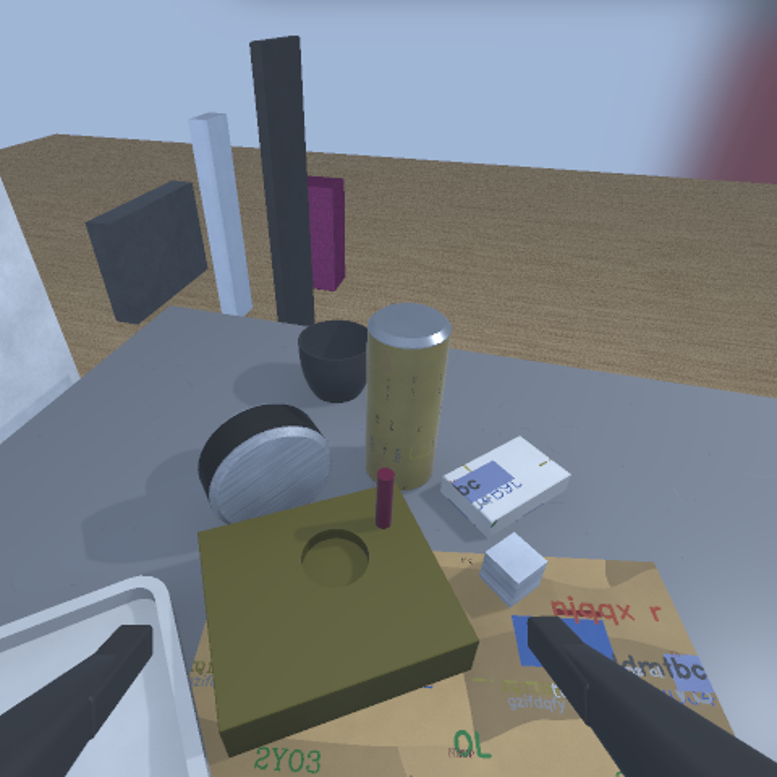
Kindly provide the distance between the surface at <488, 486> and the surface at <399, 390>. 4 inches
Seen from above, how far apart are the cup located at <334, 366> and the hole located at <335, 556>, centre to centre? 8 inches
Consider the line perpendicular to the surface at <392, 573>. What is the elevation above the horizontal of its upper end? 90°
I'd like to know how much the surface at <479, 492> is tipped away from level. 0°
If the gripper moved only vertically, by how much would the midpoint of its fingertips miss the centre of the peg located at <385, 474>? 5 inches
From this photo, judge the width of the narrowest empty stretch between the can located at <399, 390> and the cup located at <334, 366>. 2 inches
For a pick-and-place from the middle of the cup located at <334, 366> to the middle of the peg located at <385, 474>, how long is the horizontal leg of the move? 7 inches
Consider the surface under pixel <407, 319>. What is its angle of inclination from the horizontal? 0°
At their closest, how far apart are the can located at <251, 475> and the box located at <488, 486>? 3 inches
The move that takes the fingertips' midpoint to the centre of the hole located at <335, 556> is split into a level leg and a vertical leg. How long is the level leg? 4 inches
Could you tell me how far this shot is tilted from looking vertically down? 53°
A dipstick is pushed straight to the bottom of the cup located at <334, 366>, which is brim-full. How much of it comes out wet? 2 inches
